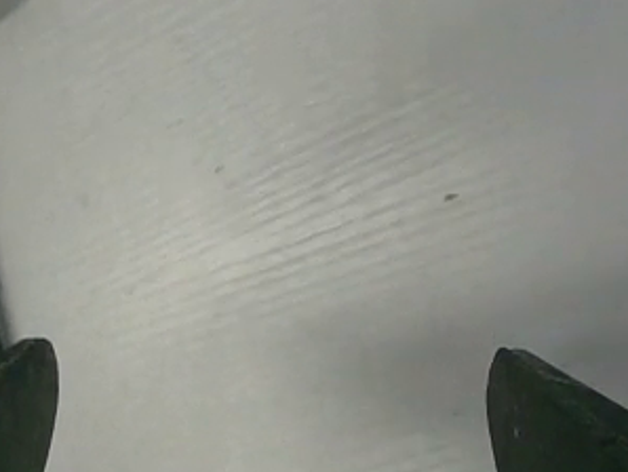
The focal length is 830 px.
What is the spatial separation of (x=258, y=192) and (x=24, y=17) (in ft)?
0.298

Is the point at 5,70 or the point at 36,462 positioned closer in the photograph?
the point at 36,462

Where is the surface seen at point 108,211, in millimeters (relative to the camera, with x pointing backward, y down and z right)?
(-239, -7, -60)

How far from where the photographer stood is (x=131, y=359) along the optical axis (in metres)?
0.237

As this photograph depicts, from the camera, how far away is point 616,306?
0.204 meters

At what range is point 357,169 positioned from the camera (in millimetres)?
220

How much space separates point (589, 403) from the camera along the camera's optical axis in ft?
0.369

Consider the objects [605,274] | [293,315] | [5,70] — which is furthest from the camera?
[5,70]

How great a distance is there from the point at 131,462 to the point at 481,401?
10.2 cm

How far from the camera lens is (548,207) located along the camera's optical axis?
20.8cm

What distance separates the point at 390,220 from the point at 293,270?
0.097ft

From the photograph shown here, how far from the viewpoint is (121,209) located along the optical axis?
0.238m

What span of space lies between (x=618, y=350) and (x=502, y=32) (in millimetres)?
84

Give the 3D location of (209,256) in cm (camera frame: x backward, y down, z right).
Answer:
(-23.1, 0.6, -2.9)

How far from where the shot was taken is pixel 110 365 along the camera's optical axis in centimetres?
23.9

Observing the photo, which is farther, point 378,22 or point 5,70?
point 5,70

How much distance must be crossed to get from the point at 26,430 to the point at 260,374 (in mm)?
103

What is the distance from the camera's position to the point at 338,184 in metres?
0.222

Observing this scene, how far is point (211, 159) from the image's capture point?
0.757ft

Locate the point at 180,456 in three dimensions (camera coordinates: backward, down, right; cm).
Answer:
(-23.4, 6.3, -3.8)

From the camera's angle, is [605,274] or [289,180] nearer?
[605,274]

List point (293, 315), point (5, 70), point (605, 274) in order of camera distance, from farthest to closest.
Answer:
point (5, 70) > point (293, 315) > point (605, 274)

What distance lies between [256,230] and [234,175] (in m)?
0.016
